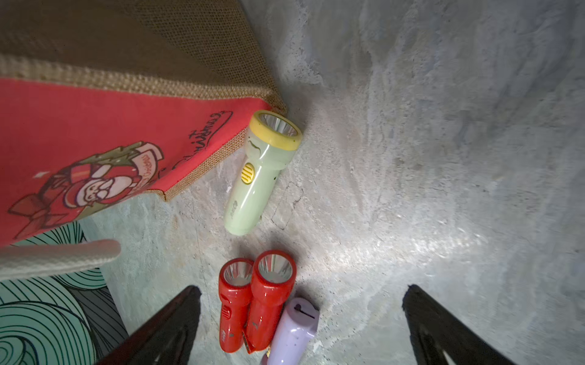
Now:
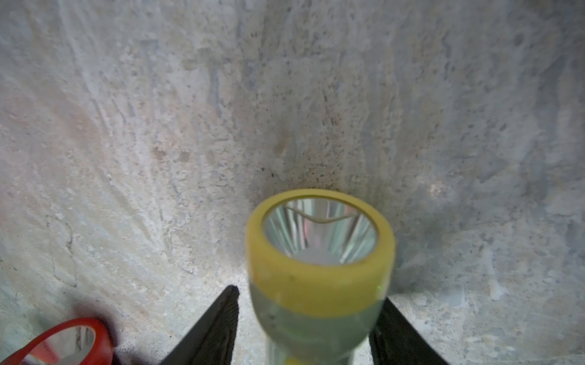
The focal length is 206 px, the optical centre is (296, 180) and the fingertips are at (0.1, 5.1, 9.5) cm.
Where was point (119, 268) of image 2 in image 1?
[325, 225]
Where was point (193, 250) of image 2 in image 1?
[392, 226]
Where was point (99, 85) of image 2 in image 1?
[376, 117]
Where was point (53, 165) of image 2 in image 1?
[314, 154]
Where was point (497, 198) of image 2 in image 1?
out of view
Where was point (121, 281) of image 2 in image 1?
[321, 233]
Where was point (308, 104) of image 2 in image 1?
[533, 154]
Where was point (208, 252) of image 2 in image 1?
[404, 229]
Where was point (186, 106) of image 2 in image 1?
[434, 139]
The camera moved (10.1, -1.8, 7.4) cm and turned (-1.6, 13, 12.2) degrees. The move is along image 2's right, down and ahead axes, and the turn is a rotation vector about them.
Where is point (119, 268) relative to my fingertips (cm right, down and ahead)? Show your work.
Match in image 1: (325, 225)
Lens distortion: small
Without the rotation = (325, 225) rotated by (1.6, -13, -12.2) degrees = (286, 216)
Shift in x = 286 − 119 = 167 px
Pixels from centre = 286 − 296 = -10 px
Depth = (focal length × move right − pixels from centre × move ahead) / shift = (206 × 10.1 − (-10) × 7.4) / 167 = (2080.6 − (-74)) / 167 = 2154.6 / 167 = 12.9 cm
Right of the camera ≈ -11.2 cm
Down from the camera ≈ 5.2 cm
Offset = (right, down, depth) − fingertips = (-11.2, 5.2, 12.9) − (0.1, 5.1, 9.5) = (-11.3, 0.1, 3.4) cm
Between the fingers? no
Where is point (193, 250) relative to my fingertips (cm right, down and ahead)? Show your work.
Match in image 1: (392, 226)
Lens distortion: small
Without the rotation = (392, 226) rotated by (1.6, -13, -12.2) degrees = (346, 202)
Shift in x = 346 − 193 = 153 px
Pixels from centre = 346 − 296 = 50 px
Depth = (focal length × move right − pixels from centre × move ahead) / shift = (206 × 10.1 − 50 × 7.4) / 153 = (2080.6 − 370) / 153 = 1710.6 / 153 = 11.2 cm
Right of the camera ≈ -5.7 cm
Down from the camera ≈ 3.6 cm
Offset = (right, down, depth) − fingertips = (-5.7, 3.6, 11.2) − (0.1, 5.1, 9.5) = (-5.8, -1.5, 1.7) cm
Between the fingers? no
